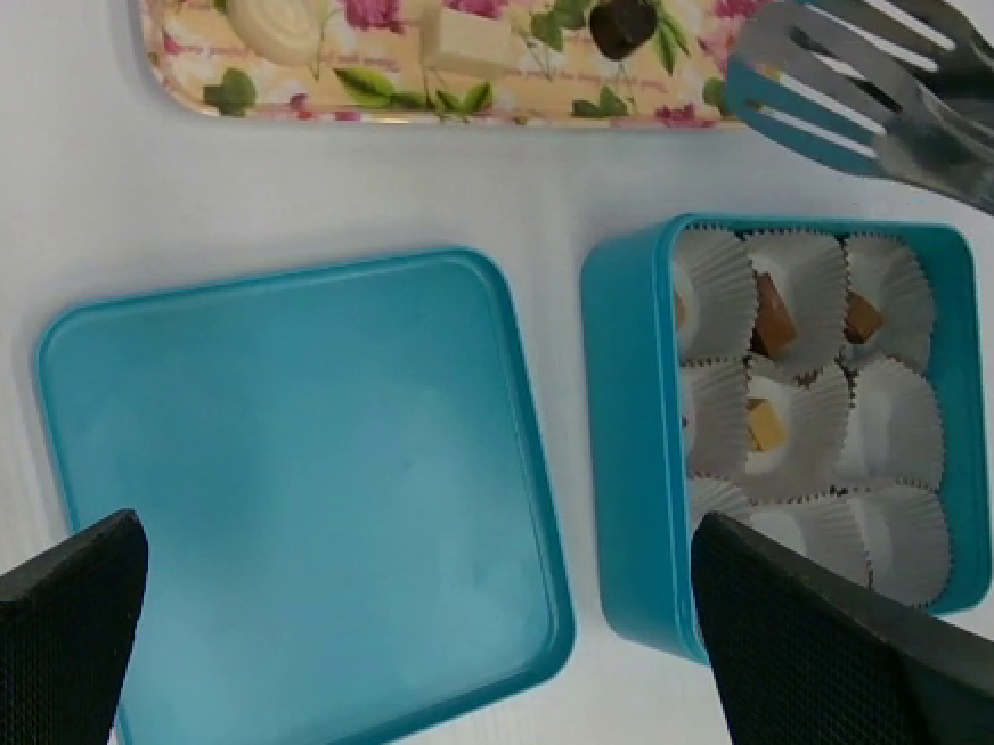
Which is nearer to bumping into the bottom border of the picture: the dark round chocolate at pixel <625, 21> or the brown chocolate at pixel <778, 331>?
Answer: The brown chocolate
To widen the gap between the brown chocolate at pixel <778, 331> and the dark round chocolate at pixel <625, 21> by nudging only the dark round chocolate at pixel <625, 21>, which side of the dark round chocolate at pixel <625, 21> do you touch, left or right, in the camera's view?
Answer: Right
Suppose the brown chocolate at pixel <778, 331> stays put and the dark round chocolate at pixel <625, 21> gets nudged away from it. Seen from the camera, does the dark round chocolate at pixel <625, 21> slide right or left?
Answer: Left
